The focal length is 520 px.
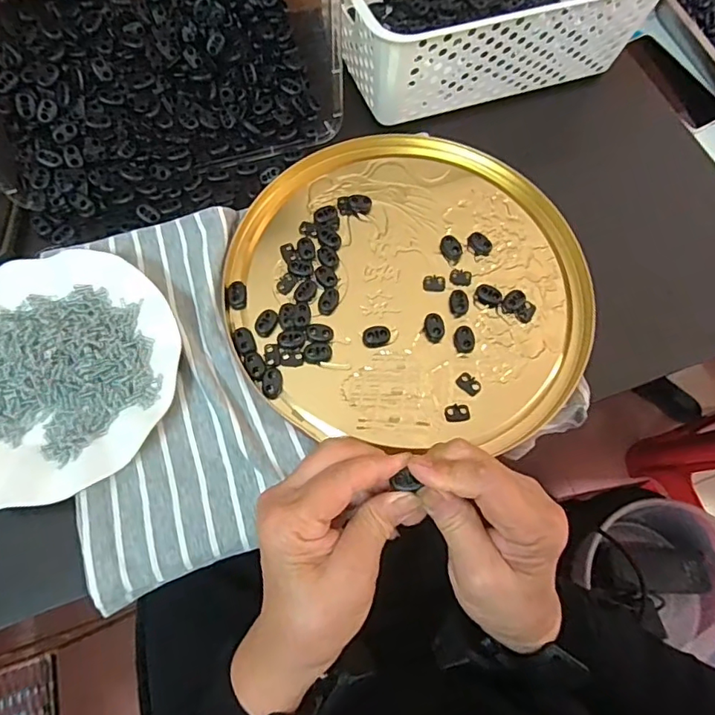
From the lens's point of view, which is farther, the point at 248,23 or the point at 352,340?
the point at 248,23

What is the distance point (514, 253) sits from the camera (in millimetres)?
448

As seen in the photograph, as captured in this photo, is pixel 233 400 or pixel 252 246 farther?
pixel 252 246

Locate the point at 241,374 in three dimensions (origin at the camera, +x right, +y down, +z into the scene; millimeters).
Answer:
(-90, 12, 401)

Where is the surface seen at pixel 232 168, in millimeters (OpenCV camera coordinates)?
(-117, -176, 466)

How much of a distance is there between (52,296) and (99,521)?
0.18 meters

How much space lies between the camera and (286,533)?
27.2 cm

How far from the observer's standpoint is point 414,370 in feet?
1.35

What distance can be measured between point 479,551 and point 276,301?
9.41 inches

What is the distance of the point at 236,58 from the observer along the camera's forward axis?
18.05 inches

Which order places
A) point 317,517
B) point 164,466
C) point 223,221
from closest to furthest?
point 317,517 < point 164,466 < point 223,221

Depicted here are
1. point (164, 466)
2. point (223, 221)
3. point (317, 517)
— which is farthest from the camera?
point (223, 221)

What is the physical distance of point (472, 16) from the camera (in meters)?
0.54

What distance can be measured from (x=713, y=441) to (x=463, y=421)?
85.3 cm

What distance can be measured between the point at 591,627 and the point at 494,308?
226mm

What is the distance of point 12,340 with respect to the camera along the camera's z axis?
0.38m

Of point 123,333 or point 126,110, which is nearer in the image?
point 123,333

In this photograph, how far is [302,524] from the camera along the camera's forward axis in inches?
10.75

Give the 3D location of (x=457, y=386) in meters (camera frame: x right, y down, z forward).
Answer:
(0.077, 0.022, 0.410)

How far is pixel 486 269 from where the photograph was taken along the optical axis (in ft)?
1.45

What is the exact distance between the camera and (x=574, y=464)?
1.29m

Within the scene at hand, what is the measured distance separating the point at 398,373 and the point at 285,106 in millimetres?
271

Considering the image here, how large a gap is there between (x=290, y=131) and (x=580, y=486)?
1.02m
